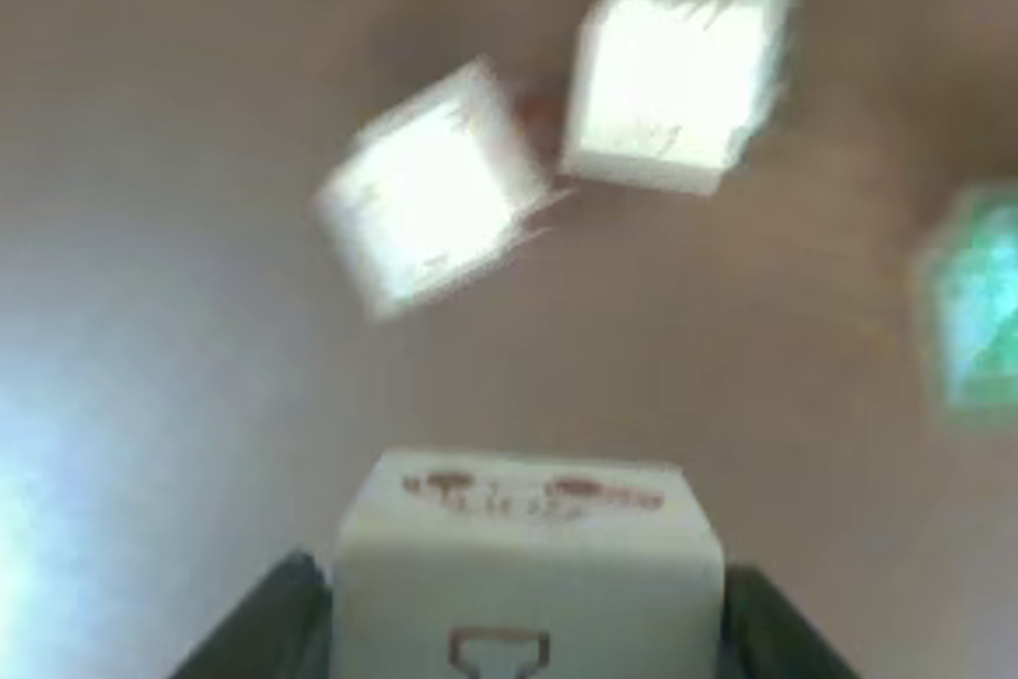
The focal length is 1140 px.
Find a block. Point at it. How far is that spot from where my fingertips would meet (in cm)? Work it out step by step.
Where the fingertips would meet: pixel (512, 620), depth: about 9.5 cm
Block: pixel (676, 78), depth: about 20.9 cm
Ahead = object depth - fingertip depth = 20.9 - 9.5 = 11.4 cm
Right of the fingertips: about 3.0 cm
Down from the fingertips: about -5.8 cm
Straight-line distance = sqrt(ahead^2 + right^2 + down^2) = sqrt(11.4^2 + 3.0^2 + (-5.8)^2) = 13.1 cm
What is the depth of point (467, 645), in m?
0.09
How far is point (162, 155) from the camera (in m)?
0.28
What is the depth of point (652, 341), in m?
0.24
